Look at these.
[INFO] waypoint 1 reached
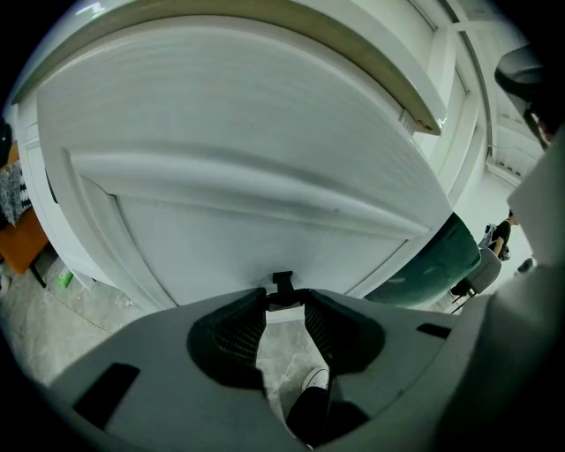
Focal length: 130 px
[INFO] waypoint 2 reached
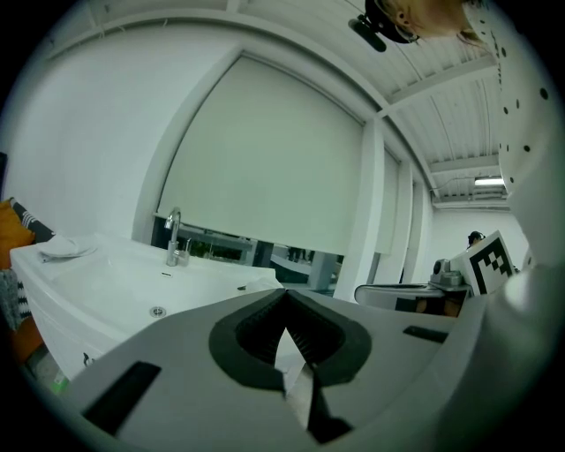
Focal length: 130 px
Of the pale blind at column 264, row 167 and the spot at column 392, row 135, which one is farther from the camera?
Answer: spot at column 392, row 135
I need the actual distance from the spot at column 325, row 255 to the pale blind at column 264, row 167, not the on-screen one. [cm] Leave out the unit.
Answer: 113.1
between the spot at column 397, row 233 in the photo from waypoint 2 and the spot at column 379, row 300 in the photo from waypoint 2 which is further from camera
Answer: spot at column 397, row 233 in the photo from waypoint 2
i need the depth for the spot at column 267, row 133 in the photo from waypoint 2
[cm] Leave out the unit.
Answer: 83.5
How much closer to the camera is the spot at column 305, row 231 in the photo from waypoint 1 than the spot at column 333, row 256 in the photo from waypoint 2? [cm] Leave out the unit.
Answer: 140.8
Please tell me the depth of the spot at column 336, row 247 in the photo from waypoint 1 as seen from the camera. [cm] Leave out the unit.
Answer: 10.2
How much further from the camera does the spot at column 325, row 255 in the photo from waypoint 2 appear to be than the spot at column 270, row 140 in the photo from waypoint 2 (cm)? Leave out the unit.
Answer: 60.9
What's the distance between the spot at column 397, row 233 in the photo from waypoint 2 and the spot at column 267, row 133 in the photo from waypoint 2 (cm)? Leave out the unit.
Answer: 198.7
